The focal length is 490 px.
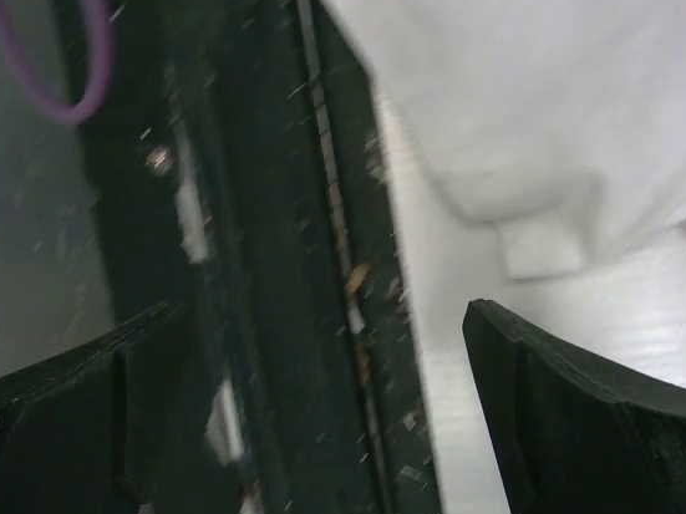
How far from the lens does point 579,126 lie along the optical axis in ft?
0.542

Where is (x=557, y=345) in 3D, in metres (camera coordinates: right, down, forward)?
(0.044, 0.018, 0.100)

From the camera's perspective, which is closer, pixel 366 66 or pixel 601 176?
pixel 601 176

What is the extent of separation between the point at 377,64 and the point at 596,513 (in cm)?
16.2

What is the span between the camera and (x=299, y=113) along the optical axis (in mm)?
204

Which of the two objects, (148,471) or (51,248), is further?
(51,248)

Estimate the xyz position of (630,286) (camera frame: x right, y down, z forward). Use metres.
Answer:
(0.099, 0.010, 0.166)

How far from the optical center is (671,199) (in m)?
0.158

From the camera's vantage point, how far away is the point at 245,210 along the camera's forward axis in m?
0.217

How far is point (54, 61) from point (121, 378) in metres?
0.213

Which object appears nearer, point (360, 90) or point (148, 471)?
point (148, 471)

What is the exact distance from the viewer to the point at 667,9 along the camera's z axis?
0.152 metres

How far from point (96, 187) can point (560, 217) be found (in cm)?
21.4

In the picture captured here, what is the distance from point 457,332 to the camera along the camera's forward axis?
0.189 m

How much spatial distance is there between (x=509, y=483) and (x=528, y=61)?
0.445ft

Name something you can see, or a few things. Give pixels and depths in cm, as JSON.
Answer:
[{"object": "hem", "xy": [543, 70], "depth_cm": 16.7}]

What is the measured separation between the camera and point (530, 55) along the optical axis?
0.168 meters

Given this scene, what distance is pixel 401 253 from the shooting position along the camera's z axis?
0.194 metres
